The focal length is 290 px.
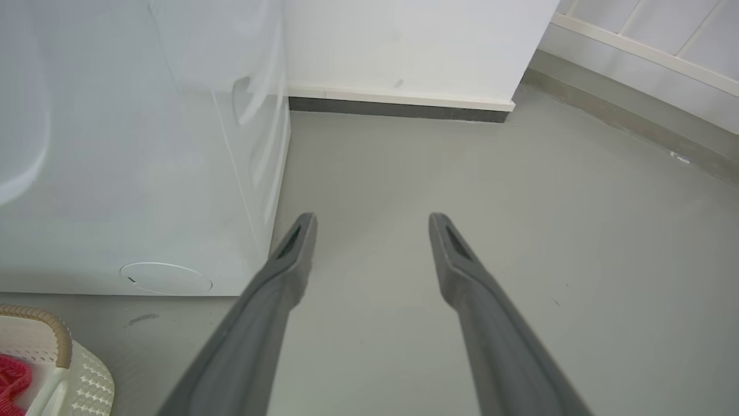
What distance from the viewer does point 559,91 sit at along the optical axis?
1101mm

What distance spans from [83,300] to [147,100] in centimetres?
43.9

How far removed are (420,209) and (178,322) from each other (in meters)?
0.497

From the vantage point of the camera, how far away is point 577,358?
0.458 meters

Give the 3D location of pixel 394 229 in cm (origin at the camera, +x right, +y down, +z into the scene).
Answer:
(5.6, 5.1, 60.5)

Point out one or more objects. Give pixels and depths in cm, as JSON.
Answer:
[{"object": "dark skirting", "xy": [399, 110], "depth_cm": 87.5}]

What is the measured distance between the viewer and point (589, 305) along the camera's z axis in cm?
52.5

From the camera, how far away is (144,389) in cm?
36.8

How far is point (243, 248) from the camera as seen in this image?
35.9 centimetres

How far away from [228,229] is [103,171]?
0.391ft

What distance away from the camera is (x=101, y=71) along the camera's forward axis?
174 mm

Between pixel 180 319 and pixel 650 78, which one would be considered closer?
pixel 180 319

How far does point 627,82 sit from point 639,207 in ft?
2.471

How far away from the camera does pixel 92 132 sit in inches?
8.10

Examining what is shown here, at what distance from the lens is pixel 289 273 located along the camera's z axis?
8.2 centimetres

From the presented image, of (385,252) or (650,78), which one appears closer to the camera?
(385,252)

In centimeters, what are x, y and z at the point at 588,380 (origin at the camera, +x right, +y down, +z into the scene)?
(35.3, 28.2, 43.7)
